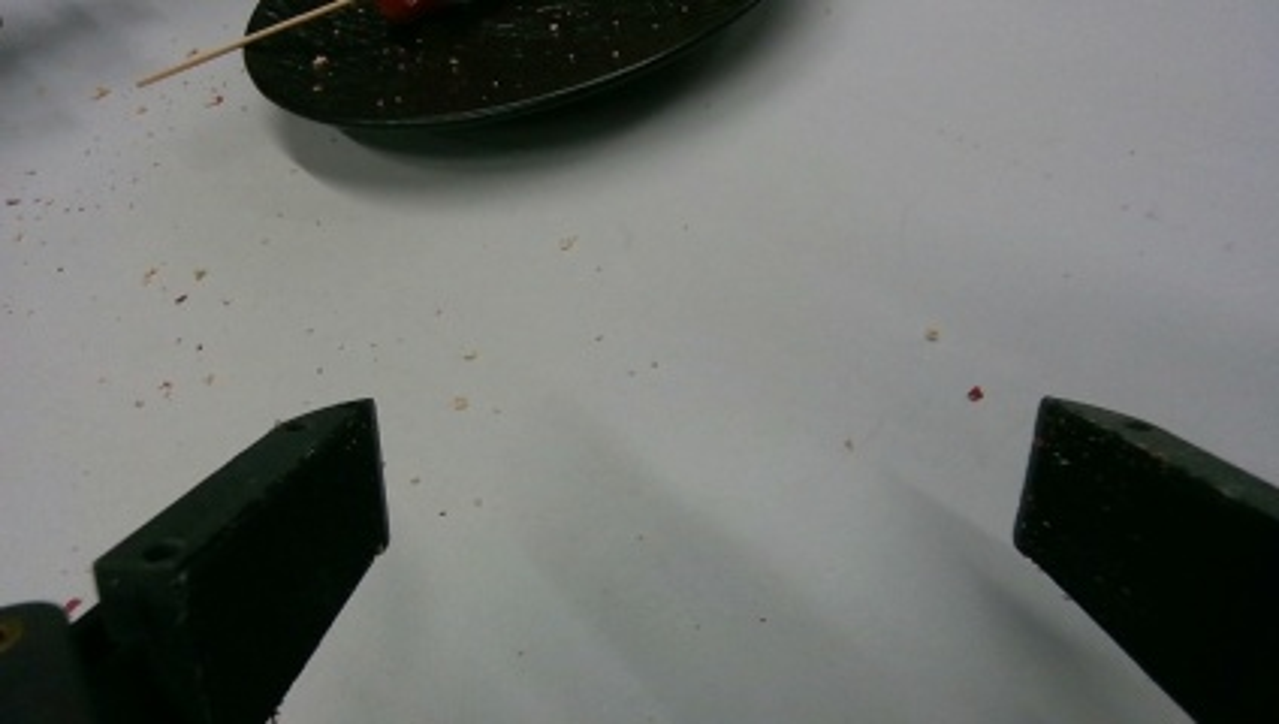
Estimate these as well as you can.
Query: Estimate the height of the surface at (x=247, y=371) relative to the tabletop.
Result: 0.0 in.
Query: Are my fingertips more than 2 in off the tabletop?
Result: No.
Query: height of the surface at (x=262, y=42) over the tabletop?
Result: 0.8 in.
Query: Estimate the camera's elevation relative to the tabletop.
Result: 4.6 in.
